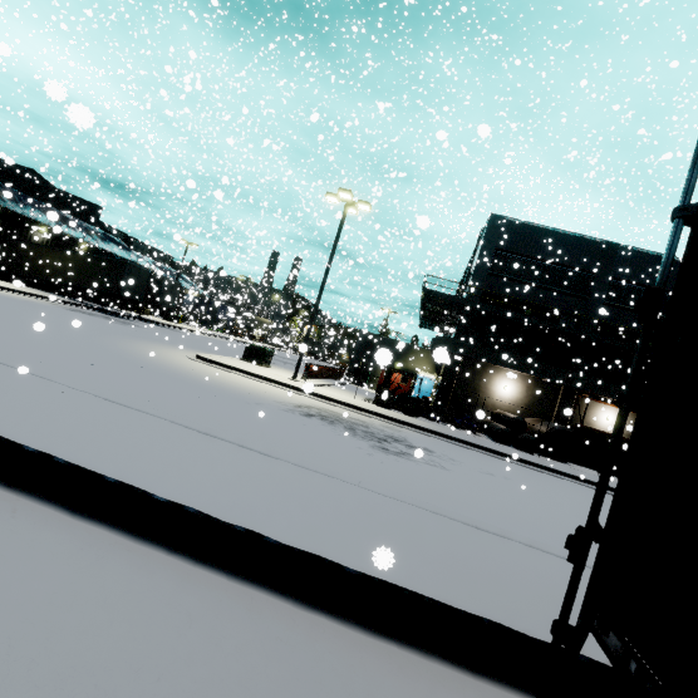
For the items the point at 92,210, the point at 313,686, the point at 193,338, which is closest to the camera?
the point at 313,686

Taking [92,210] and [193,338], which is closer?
[193,338]

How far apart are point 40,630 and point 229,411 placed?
25.1 feet

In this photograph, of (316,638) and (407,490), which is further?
(407,490)

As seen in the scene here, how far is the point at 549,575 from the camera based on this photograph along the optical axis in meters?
4.85

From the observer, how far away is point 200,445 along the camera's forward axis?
601 cm

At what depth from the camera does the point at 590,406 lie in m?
26.7

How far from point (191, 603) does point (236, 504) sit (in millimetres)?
1113

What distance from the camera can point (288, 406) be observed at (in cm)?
1389

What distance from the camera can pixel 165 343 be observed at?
923 inches

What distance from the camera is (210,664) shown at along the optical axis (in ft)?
9.11

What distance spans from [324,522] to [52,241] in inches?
2008

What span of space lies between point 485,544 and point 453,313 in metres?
27.3

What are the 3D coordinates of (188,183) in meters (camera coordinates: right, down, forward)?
(-2.89, -2.98, 7.49)

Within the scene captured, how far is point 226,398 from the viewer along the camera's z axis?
1194 cm

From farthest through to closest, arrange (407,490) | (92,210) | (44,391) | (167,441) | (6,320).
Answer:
(92,210)
(6,320)
(407,490)
(44,391)
(167,441)

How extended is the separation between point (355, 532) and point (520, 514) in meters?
5.61

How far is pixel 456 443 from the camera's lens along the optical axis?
659 inches

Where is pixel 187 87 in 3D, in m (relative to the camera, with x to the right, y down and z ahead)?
(-3.35, -5.45, 8.68)

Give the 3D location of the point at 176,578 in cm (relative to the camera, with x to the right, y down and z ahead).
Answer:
(-153, 205, 360)

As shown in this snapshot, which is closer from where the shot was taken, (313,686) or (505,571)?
(313,686)

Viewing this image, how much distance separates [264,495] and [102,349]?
40.0ft

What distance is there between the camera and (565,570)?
5.17 metres
